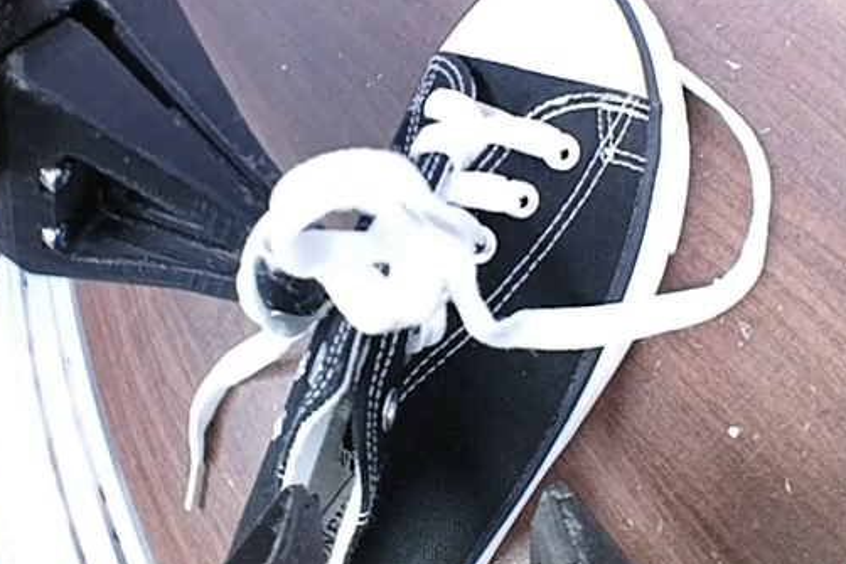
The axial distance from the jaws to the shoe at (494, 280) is 62mm.
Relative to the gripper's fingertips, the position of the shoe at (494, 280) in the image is higher.
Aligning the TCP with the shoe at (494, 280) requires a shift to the right.
